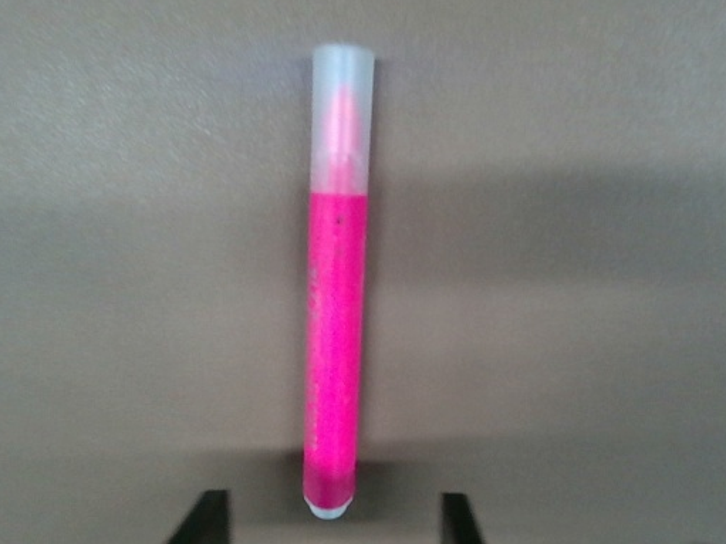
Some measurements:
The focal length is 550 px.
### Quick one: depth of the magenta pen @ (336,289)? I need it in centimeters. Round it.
Approx. 15 centimeters

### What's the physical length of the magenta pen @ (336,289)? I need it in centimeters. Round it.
Approx. 13 centimeters

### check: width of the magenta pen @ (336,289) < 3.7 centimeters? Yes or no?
Yes

